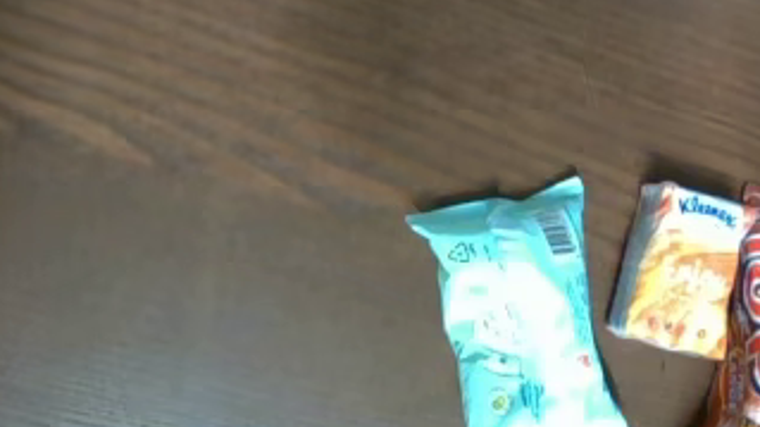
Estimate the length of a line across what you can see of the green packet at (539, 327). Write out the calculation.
Real size ≈ 6.1 cm
Edges: (452, 348), (589, 316)
Apparent size = sqrt((589 - 452)^2 + (348 - 316)^2) = 141 px
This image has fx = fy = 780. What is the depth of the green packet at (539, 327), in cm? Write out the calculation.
Depth = focal length * real size / apparent size = 780 * 6.1 / 141 = 33.7 cm
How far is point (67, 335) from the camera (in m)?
0.33
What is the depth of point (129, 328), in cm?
33.8
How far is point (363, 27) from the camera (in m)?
0.36
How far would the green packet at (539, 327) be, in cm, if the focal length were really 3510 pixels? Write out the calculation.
Depth = focal length * real size / apparent size = 3510 * 6.1 / 141 = 151.9 cm
